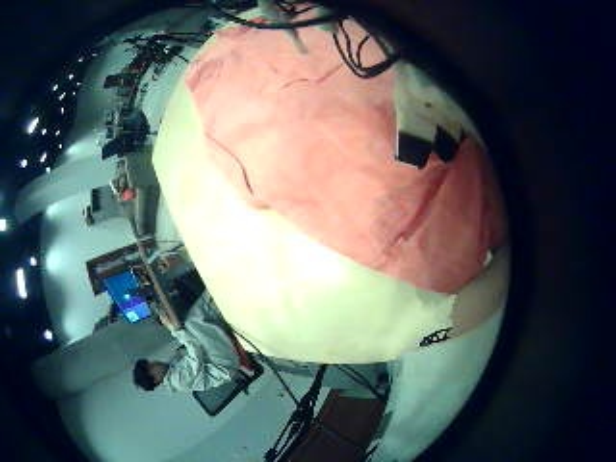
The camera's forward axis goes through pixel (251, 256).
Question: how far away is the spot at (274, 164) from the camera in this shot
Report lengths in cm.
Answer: Around 11.8 cm.

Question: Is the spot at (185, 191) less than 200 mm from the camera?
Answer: No.

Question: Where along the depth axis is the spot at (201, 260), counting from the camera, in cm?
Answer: I'd say 37.1 cm.

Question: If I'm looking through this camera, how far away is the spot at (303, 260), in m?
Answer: Close to 0.179 m.

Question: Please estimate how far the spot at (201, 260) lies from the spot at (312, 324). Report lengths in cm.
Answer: Roughly 30.1 cm.

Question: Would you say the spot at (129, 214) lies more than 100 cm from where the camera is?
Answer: Yes.

